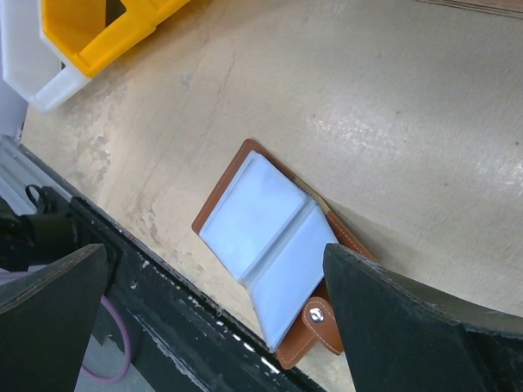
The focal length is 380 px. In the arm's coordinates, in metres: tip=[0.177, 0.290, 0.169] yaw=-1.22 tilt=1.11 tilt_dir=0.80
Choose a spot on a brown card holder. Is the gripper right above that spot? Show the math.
Brown card holder: pixel (310, 331)
Spot straight below the gripper: (354, 248)
Gap right in the image ≈ -0.021 m
Gap up in the image ≈ -0.055 m
Image right, in the arm's axes = (cos(yaw), sin(yaw)) = (cos(-1.22), sin(-1.22)) = (0.344, -0.939)
Image up, in the arm's axes = (-sin(yaw), cos(yaw)) = (0.939, 0.344)
Move = gap right · image right + gap up · image up = -0.021 · (0.344, -0.939) + (-0.055) · (0.939, 0.344) = (-0.059, 0.001) m
New position = tip + move = (0.177, 0.290) + (-0.059, 0.001) = (0.118, 0.291) m
Distance to move = √((-0.059)² + 0.001²) = 0.059 m
Lined up (within 0.02 m)? 0.059 ≥ 0.02, so no
